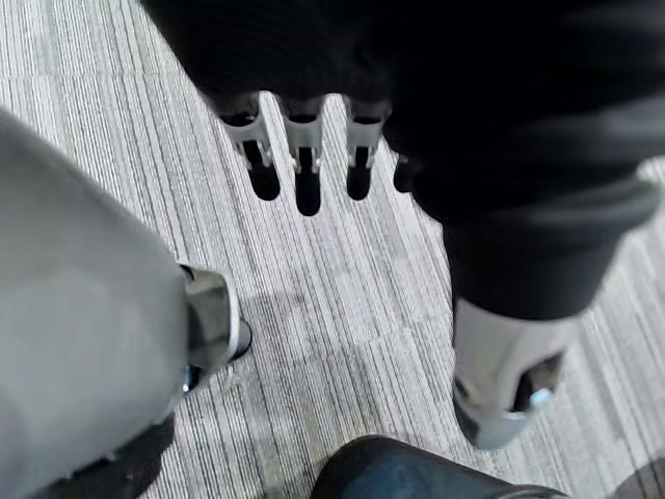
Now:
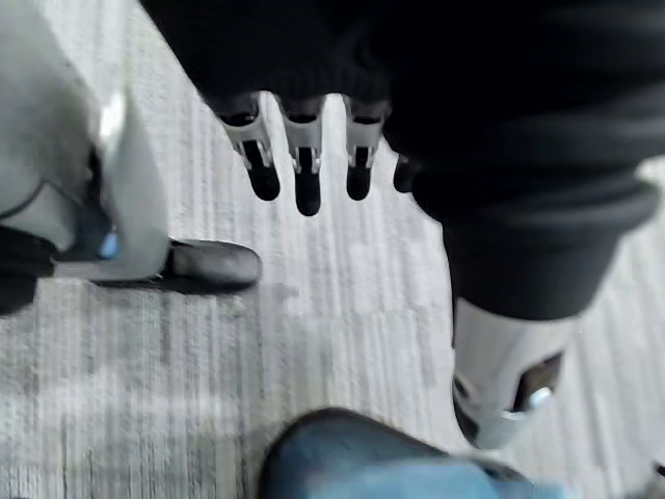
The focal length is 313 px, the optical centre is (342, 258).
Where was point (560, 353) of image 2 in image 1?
on the gripper
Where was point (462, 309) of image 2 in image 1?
on the gripper
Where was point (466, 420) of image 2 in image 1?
on the gripper
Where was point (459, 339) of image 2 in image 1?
on the gripper
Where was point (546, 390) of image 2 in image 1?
on the gripper
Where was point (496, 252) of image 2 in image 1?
on the gripper
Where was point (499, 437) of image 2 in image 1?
on the gripper
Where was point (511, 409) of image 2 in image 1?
on the gripper
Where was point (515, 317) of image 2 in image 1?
on the gripper
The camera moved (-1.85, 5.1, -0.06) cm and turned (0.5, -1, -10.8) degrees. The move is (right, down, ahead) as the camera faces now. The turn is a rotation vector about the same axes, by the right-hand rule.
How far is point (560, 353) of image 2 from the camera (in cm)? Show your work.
In image 1: it moves with the camera, so can't triangulate
Depth by eye ≈ 6.7 cm
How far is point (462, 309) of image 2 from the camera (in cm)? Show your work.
In image 1: it moves with the camera, so can't triangulate
Depth by eye ≈ 6.8 cm
